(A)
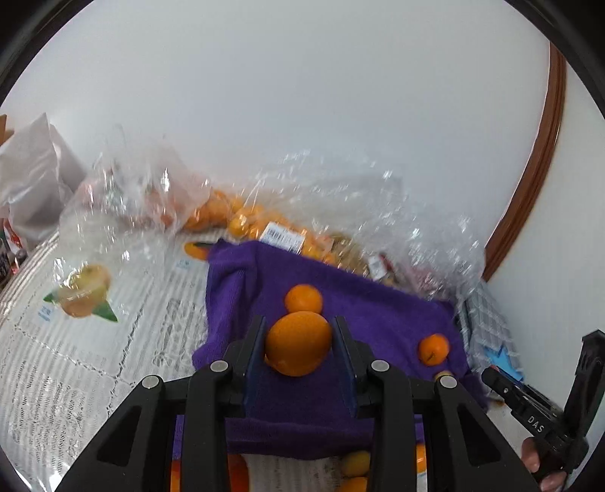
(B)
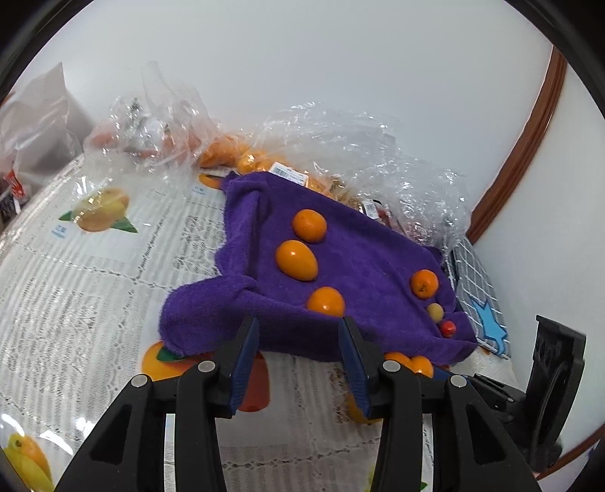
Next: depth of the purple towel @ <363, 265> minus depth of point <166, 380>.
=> by 9.0 inches
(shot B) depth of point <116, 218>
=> It's 6.5 inches away.
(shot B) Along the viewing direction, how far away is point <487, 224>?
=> Depth: 22.8 inches.
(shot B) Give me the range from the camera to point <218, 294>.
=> About 5.1 inches.
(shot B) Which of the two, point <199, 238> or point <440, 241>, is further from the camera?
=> My answer is point <440, 241>.
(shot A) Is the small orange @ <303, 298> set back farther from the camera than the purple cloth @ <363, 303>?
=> No.
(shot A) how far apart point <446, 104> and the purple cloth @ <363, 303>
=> approx 17.4 inches
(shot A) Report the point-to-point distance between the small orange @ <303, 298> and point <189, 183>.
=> About 7.9 inches, straight-line.
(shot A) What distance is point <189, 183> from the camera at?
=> The camera is 10.4 inches from point <189, 183>.
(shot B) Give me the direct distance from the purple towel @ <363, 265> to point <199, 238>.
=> About 8.0 inches.
